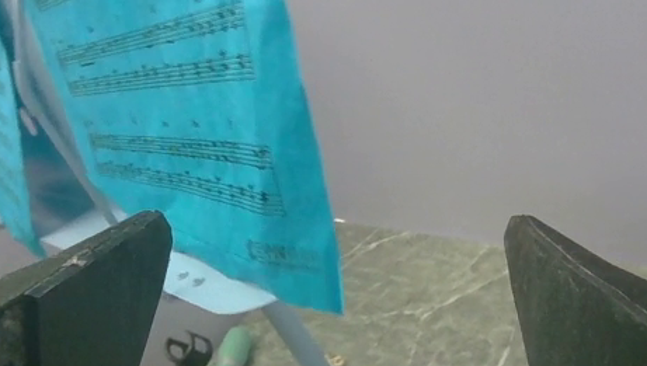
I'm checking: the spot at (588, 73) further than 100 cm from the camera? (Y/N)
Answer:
N
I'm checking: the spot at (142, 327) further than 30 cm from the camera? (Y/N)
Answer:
N
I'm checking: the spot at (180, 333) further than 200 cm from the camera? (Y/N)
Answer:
N
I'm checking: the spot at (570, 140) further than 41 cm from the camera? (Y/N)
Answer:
Y
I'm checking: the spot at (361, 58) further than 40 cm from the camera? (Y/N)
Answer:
Y
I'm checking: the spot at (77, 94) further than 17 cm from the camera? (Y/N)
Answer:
Y
